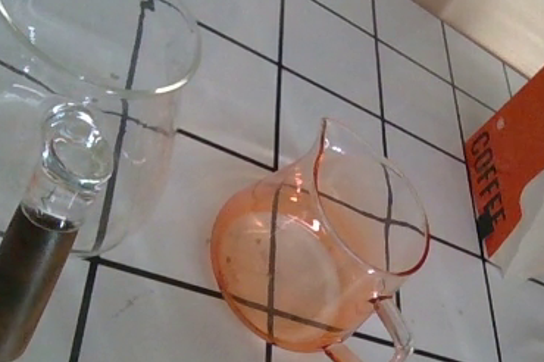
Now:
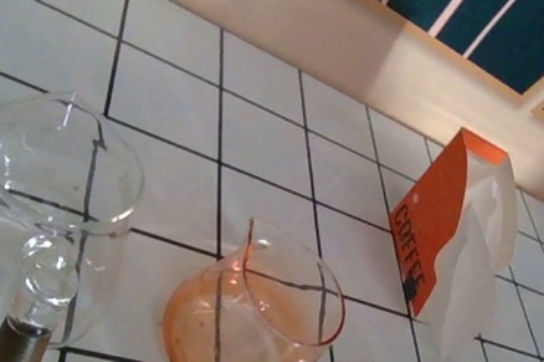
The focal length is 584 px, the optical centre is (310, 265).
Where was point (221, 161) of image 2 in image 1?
[281, 63]
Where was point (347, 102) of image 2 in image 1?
[422, 14]
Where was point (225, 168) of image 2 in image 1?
[286, 72]
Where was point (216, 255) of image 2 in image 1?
[273, 168]
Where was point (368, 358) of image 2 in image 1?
[437, 300]
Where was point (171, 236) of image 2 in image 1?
[222, 142]
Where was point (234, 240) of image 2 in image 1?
[293, 153]
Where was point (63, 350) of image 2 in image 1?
[94, 261]
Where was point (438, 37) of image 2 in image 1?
out of view
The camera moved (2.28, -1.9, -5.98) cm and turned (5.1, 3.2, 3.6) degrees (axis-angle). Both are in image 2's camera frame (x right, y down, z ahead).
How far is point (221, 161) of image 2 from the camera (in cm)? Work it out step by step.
In image 1: (281, 63)
Lens distortion: small
Corrected for the turn = (281, 63) rotated by (-5.1, -3.2, -3.6) degrees = (239, 122)
Parallax in y = 122 - 161 = -39 px
Pixels from centre = 122 - 265 = -143 px
Depth = (focal length * move down - pixels from centre * move ahead) / parallax = (584 * (-1.9) - (-143) * (-5.98)) / (-39) = (-1109.6 - 855.14) / (-39) = -1964.74 / (-39) = 50.4 cm
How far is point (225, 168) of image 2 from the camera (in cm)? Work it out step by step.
In image 1: (286, 72)
Lens distortion: small
Corrected for the turn = (286, 72) rotated by (-5.1, -3.2, -3.6) degrees = (244, 130)
Parallax in y = 130 - 168 = -38 px
Pixels from centre = 130 - 265 = -135 px
Depth = (focal length * move down - pixels from centre * move ahead) / parallax = (584 * (-1.9) - (-135) * (-5.98)) / (-38) = (-1109.6 - 807.3) / (-38) = -1916.9 / (-38) = 50.4 cm
